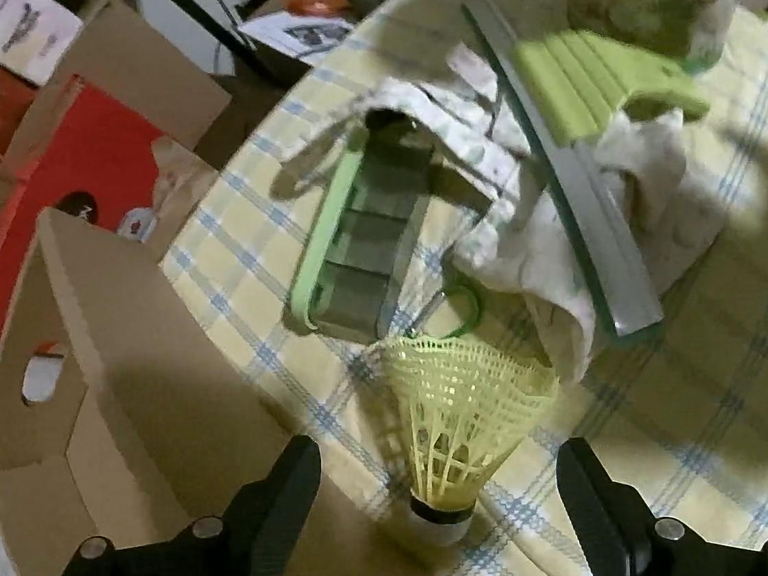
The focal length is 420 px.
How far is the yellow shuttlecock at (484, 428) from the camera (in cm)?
14.8
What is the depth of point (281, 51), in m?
0.41
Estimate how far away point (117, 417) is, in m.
0.10
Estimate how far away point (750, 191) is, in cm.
15.3
